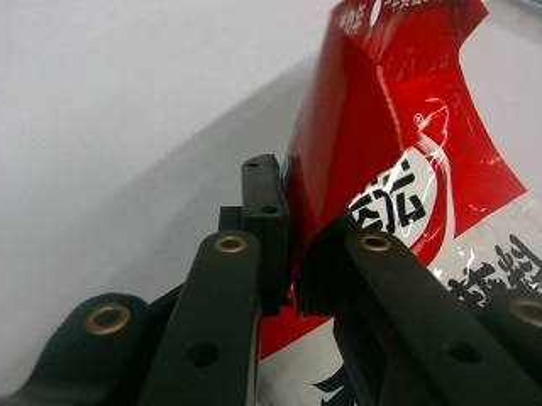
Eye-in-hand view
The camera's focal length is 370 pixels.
Operator: Check whether the distance from the camera to the surface at column 185, row 193 is below 0.061 metres.
A) Yes
B) No
Robot: B
Operator: Distance from camera: which is greater, the surface at column 373, row 366 or the surface at column 464, row 227?
A) the surface at column 373, row 366
B) the surface at column 464, row 227
Robot: B
Operator: What's the distance from my viewpoint to the surface at column 295, row 378?
A) 0.030 metres
B) 0.183 metres
C) 0.100 metres
D) 0.055 metres
Robot: C
Operator: what is distance of the surface at column 366, row 352 to the camera
A) 0.071 metres
B) 0.147 metres
Robot: A
